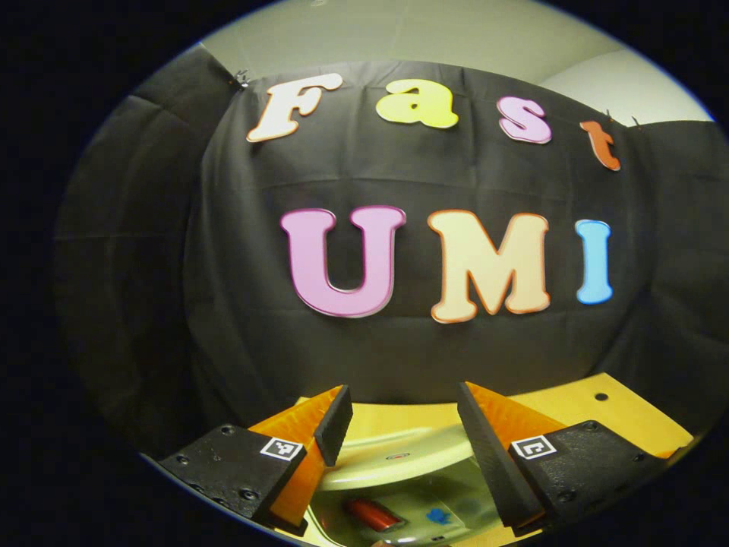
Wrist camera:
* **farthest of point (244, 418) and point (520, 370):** point (244, 418)
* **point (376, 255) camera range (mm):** 541
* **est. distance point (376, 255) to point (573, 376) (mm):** 805
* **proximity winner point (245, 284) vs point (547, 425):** point (547, 425)
